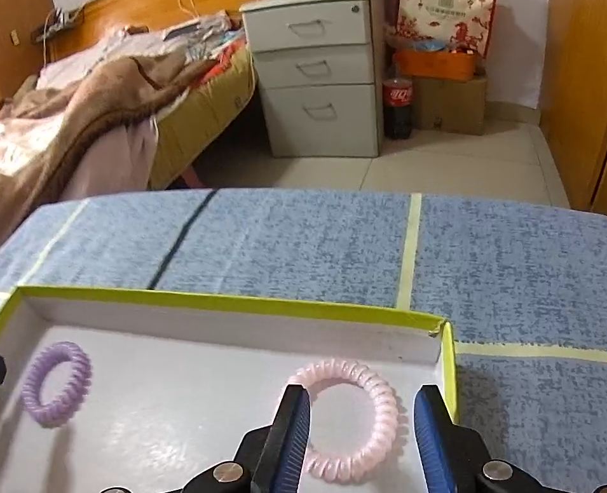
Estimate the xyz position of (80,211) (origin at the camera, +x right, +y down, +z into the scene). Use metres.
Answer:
(-0.221, -0.040, 0.341)

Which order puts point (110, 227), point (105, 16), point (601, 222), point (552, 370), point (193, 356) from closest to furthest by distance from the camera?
point (552, 370) < point (193, 356) < point (601, 222) < point (110, 227) < point (105, 16)

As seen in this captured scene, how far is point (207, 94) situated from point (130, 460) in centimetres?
105.3

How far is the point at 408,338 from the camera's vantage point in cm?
15.6

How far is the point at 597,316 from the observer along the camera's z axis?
0.16m

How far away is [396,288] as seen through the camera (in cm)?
20.0

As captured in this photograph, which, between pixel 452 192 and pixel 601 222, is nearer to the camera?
pixel 601 222

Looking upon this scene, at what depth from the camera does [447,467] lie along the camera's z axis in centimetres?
6.9

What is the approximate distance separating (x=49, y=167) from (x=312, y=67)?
0.82 m

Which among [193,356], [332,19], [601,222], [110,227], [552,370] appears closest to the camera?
[552,370]

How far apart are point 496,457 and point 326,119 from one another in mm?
1239

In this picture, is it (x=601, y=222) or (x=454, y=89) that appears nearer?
(x=601, y=222)

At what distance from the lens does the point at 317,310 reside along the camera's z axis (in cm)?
16.3

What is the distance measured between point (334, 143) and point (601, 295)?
3.945ft

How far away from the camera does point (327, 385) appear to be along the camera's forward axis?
0.532 ft

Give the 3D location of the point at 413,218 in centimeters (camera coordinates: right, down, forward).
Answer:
(6.8, -1.9, 23.9)

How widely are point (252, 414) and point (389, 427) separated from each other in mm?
61

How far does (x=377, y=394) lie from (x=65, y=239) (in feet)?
1.00

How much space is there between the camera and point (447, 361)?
132 mm

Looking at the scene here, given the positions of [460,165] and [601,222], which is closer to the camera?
[601,222]

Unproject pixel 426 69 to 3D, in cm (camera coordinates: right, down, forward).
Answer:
(41.1, -64.3, 124.5)

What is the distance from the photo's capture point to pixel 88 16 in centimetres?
158.4

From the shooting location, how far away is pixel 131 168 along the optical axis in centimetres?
75.7
